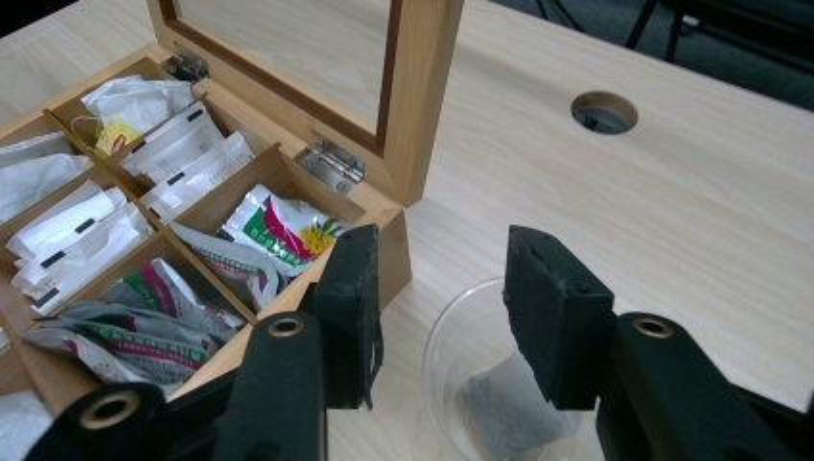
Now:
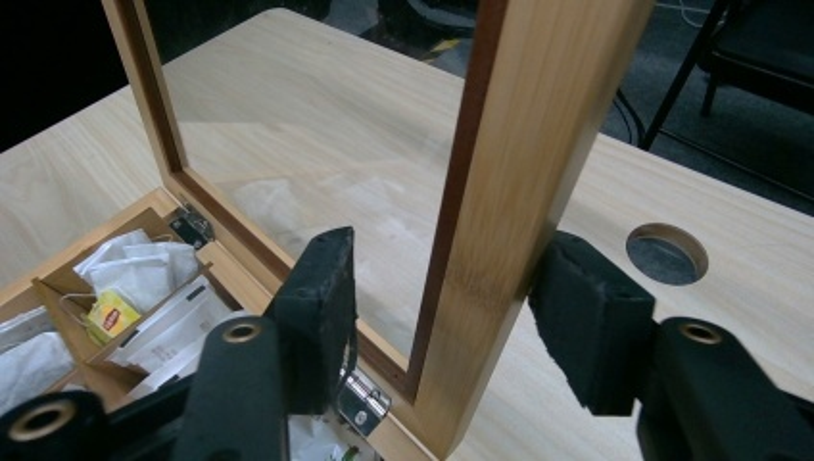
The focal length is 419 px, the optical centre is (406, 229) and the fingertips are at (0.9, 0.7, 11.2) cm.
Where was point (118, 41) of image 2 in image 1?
out of view
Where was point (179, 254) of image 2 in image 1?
[177, 90]
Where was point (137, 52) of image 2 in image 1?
out of view
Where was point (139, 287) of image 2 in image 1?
[142, 118]
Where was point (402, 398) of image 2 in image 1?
[373, 153]
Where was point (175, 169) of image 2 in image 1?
[170, 19]
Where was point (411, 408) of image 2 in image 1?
[381, 160]
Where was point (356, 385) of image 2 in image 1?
[334, 162]
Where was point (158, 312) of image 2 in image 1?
[162, 127]
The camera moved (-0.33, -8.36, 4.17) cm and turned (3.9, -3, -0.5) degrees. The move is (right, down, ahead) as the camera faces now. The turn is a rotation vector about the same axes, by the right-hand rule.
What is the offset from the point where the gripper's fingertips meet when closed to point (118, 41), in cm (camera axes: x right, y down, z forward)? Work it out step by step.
In image 1: out of view, so can't triangulate
Estimated depth ≈ 20.2 cm
Right of the camera ≈ -14.1 cm
Down from the camera ≈ -9.2 cm
From the fingertips = (right, down, depth) - fingertips = (-14.1, -9.2, 20.2) - (0.9, 0.7, 11.2) = (-15.0, -9.9, 9.0) cm
Would closing now pinch that exact spot? no
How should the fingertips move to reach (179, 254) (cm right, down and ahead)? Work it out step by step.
In image 1: (177, 90)
Lens distortion: small
Without the rotation = (177, 90) rotated by (-3.9, 3, 0.5) degrees = (210, 122)
Shift in y = 122 - 254 = -132 px
Pixels from centre = 122 - 229 = -107 px
Depth = (focal length * move down - pixels from centre * move ahead) / shift = (419 * (-8.36) - (-107) * 4.17) / (-132) = (-3502.84 - (-446.19)) / (-132) = -3056.65 / (-132) = 23.2 cm
Right of the camera = (x - centre x) * depth / focal length = (179 - 406) * 23.2 / 419 = -12.6 cm
Down from the camera = (y - centre y) * depth / focal length = (254 - 229) * 23.2 / 419 = 1.4 cm
From the fingertips = (right, down, depth) - fingertips = (-12.6, 1.4, 23.2) - (0.9, 0.7, 11.2) = (-13.5, 0.7, 12.0) cm
Would closing now pinch that exact spot? no
